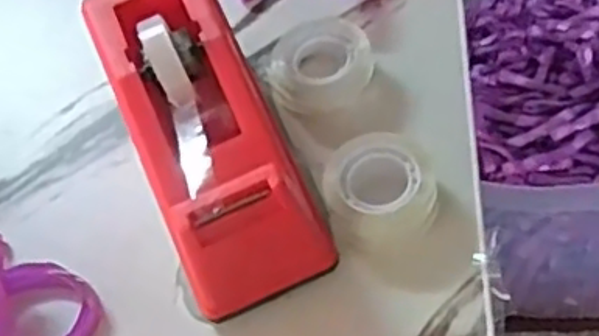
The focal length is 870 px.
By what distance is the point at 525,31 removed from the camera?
2.898 feet

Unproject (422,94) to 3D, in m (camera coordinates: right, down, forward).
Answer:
(0.059, -0.035, 0.417)

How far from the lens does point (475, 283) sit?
357 millimetres

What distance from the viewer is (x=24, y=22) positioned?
505 mm

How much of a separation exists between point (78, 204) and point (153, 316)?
0.258ft

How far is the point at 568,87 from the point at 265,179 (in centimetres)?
58.4

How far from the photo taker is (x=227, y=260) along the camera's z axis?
340 millimetres

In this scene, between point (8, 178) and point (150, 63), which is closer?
point (150, 63)

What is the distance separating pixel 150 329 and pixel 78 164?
0.346 feet

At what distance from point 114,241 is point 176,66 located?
0.09m

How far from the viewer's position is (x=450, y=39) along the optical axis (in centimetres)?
43.4

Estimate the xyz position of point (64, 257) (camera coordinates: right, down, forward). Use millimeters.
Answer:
(-107, 41, 404)

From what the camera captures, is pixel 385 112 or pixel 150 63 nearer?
pixel 150 63

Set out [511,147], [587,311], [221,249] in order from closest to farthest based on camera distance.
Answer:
[221,249] < [587,311] < [511,147]

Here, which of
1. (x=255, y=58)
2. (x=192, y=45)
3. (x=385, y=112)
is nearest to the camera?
(x=192, y=45)

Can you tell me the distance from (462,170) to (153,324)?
15.0 cm

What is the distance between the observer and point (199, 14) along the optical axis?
0.38m

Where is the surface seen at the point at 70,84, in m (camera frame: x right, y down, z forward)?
(-0.122, -0.045, 0.469)

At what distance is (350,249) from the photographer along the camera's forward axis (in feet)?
1.22

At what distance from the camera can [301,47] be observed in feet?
1.38

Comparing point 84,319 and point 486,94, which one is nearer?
point 84,319

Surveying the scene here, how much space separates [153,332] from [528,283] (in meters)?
0.44

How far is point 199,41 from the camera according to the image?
0.37 metres
